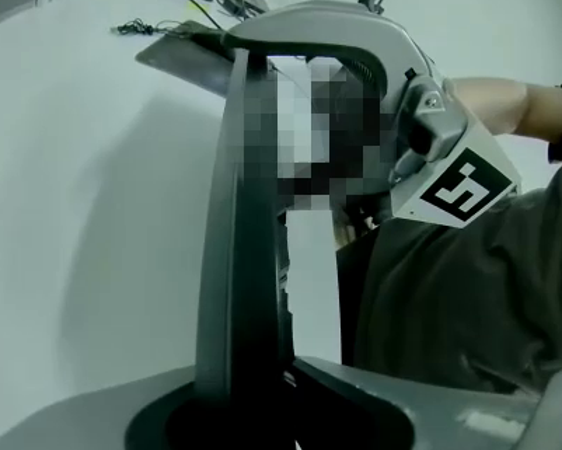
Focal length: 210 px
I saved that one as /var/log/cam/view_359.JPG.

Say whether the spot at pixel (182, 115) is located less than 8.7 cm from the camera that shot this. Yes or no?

no

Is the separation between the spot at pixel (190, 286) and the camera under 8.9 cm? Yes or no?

no

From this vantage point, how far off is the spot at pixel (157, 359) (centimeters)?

11.1 cm

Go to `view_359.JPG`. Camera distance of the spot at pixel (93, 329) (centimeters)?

9.4 cm

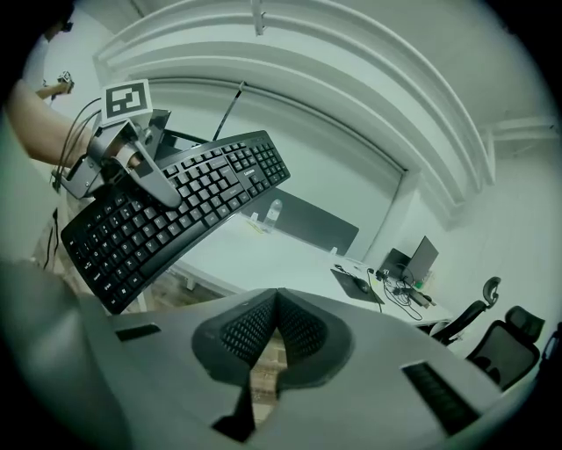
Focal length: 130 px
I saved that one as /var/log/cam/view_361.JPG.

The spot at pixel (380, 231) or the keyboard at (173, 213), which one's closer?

the keyboard at (173, 213)

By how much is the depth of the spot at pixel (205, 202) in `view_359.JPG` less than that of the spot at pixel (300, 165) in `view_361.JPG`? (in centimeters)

84.9 cm

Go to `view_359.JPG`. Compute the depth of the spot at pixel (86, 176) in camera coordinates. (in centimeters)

12.8 cm

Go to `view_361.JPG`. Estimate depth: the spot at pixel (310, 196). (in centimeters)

109.1 cm

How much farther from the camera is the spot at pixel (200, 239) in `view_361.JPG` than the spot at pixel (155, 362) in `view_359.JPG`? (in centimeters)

7.4 cm

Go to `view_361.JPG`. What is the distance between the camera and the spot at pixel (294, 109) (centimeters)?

92.6 cm

